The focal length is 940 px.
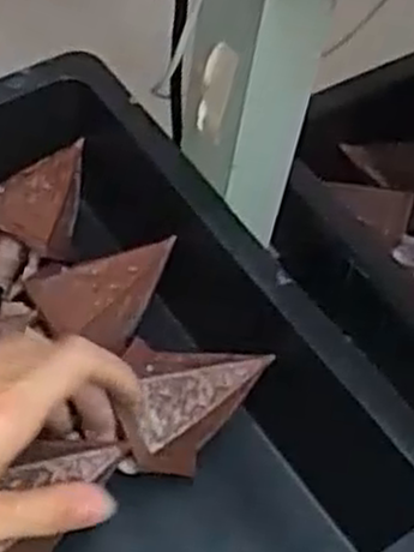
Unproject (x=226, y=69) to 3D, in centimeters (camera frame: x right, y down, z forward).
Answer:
(0.8, -9.0, 40.7)

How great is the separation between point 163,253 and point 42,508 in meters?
0.156

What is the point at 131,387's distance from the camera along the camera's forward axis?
40.3cm

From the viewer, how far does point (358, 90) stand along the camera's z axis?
0.559 metres

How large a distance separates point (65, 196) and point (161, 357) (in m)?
0.110

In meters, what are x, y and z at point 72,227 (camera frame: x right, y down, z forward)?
(-0.072, -0.026, 0.500)

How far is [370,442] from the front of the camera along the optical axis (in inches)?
24.63

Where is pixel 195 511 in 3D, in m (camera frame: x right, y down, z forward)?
(-0.006, 0.115, 0.460)

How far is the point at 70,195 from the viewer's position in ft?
1.644

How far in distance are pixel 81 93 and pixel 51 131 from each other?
0.026 meters

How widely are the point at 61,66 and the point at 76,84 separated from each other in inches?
0.57

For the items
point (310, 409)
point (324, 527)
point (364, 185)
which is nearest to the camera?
point (324, 527)

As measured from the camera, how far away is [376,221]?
532 millimetres

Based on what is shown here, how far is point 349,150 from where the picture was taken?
1.859 feet

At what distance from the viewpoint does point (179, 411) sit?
433mm

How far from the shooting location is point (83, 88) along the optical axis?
1.594 feet

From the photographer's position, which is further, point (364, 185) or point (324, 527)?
point (364, 185)

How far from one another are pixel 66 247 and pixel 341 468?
0.861 ft

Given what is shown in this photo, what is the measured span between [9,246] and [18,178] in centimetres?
3.7

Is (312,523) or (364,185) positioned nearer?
(312,523)

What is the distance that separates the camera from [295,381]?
24.91 inches

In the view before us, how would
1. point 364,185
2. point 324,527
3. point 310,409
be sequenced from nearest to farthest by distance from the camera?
point 324,527
point 364,185
point 310,409
